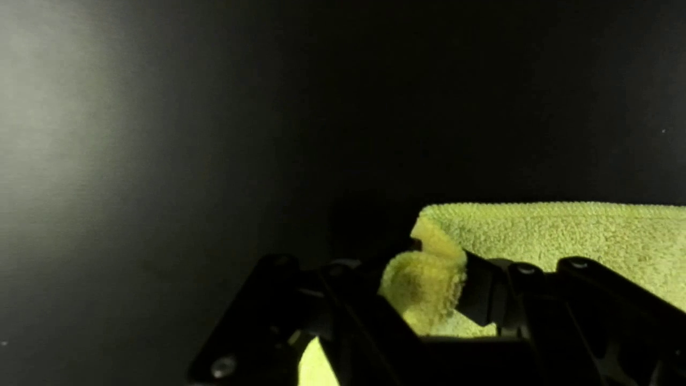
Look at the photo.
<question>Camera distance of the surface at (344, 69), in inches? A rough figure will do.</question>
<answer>Approximately 6 inches.</answer>
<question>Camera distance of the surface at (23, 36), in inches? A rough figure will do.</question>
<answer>Approximately 5 inches.</answer>
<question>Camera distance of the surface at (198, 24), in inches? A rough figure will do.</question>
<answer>Approximately 6 inches.</answer>
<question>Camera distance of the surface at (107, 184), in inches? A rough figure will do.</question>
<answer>Approximately 6 inches.</answer>
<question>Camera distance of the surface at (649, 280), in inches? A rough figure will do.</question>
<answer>Approximately 7 inches.</answer>
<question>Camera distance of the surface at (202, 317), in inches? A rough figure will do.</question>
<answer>Approximately 7 inches.</answer>
